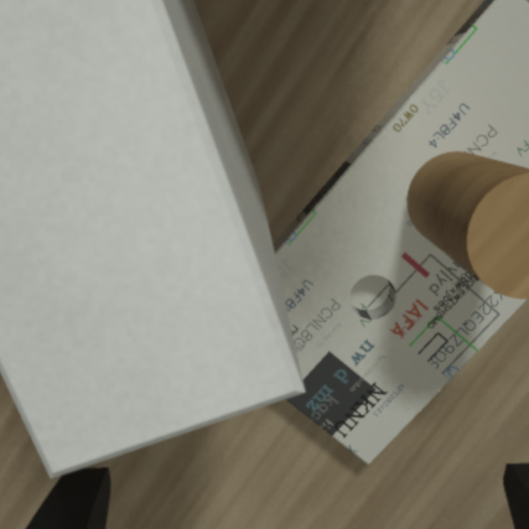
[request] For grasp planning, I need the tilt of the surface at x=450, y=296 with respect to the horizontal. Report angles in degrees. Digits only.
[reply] 0
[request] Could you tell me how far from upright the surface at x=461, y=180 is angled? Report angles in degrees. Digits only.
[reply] 0
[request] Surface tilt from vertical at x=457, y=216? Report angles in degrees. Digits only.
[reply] 0
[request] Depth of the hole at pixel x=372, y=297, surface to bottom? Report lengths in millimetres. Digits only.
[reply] 9
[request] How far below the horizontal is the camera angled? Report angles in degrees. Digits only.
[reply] 77
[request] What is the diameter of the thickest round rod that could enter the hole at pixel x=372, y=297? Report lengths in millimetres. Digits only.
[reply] 13
